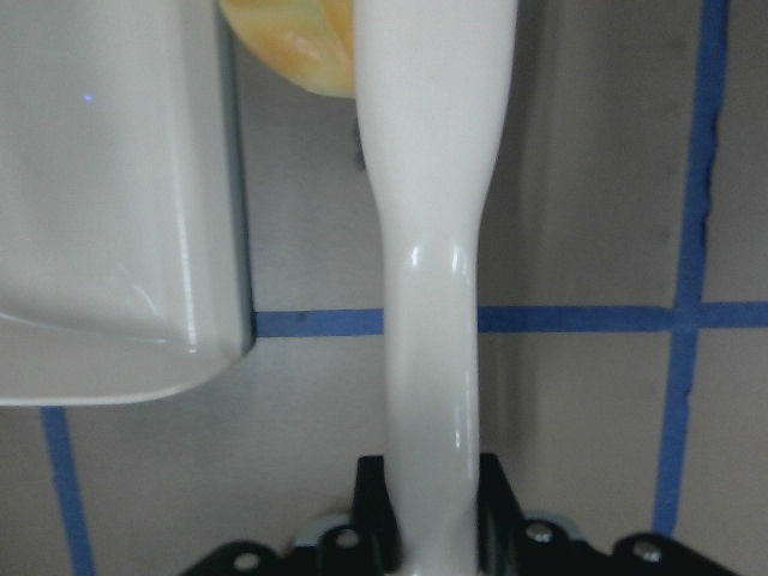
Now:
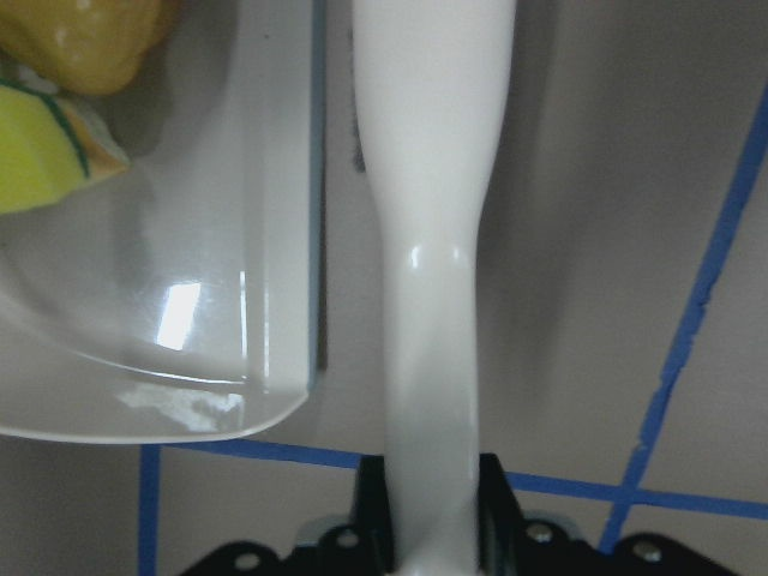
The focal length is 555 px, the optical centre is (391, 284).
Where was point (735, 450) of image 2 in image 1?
out of view
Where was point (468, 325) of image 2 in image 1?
moved
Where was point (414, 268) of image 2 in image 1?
moved
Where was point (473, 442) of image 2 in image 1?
moved
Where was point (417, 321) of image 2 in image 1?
moved
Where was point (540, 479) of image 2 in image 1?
out of view
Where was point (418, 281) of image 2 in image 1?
moved
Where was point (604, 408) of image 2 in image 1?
out of view
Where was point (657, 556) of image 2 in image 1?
on the gripper
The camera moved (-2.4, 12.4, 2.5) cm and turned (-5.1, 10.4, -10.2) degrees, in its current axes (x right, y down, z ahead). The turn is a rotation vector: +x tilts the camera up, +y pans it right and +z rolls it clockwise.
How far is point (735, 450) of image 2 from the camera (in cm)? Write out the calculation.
In image 1: out of view, so can't triangulate
Depth ≈ 27.1 cm
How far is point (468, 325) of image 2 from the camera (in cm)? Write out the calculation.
In image 1: it moved, so can't triangulate
Depth ≈ 15.0 cm
